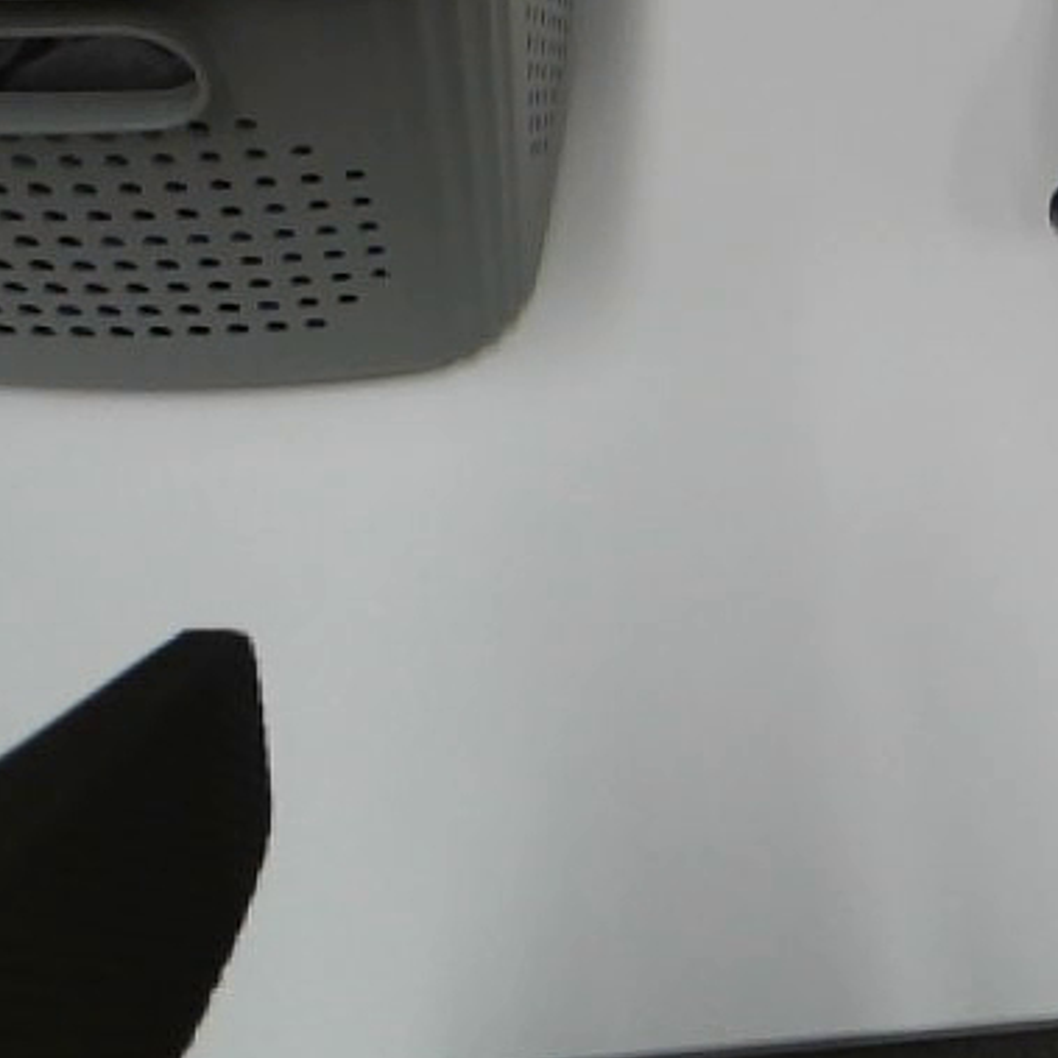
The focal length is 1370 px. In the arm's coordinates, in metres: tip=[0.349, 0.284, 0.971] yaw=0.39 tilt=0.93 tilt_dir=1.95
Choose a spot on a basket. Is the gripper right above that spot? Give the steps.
Basket: pixel (319, 210)
Going straight down, the gripper lands at: (678, 1042)
Error right in the image ≈ -0.095 m
Error up in the image ≈ 0.175 m
Image right, in the arm's axes = (cos(yaw), sin(yaw)) = (cos(0.39), sin(0.39)) = (0.925, 0.380)
Image up, in the arm's axes = (-sin(yaw), cos(yaw)) = (-0.380, 0.925)
Move = error right × image right + error up × image up = -0.095 × (0.925, 0.380) + 0.175 × (-0.380, 0.925) = (-0.154, 0.126) m
New position = tip + move = (0.349, 0.284) + (-0.154, 0.126) = (0.195, 0.410) m
Length of the move = √((-0.154)² + 0.126²) = 0.199 m
Lined up (within 0.02 m)? 0.199 ≥ 0.02, so no
